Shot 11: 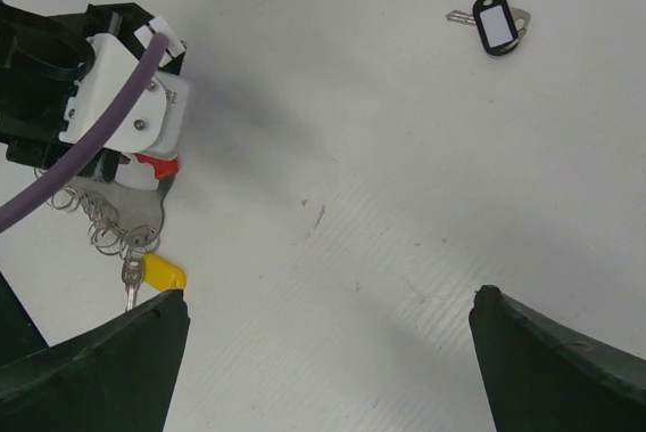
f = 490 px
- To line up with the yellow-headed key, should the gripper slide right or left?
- left
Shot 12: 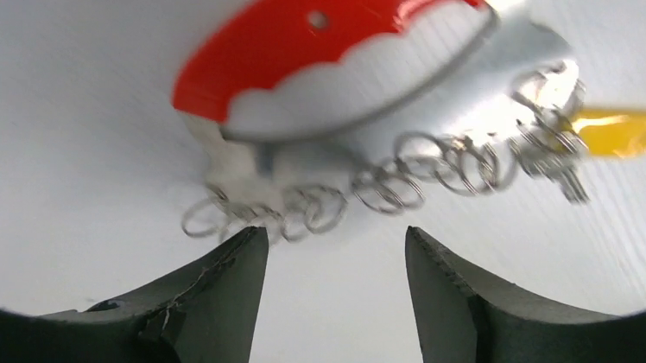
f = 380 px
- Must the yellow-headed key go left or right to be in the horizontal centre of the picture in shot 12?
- left
